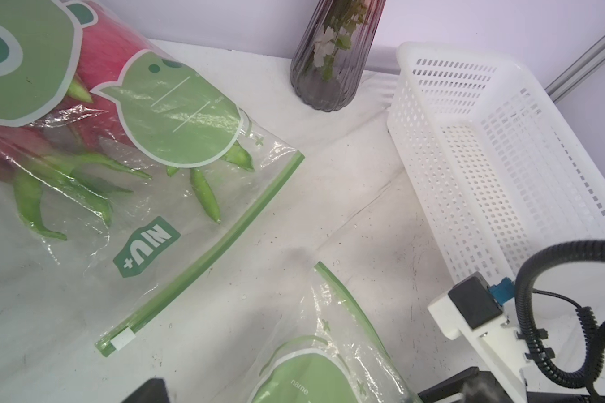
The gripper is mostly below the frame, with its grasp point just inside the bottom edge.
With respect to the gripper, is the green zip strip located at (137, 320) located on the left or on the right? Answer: left
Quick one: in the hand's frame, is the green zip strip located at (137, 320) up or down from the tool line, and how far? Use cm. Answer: down 7.6 cm
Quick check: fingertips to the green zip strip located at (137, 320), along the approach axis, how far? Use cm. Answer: 11.3 cm
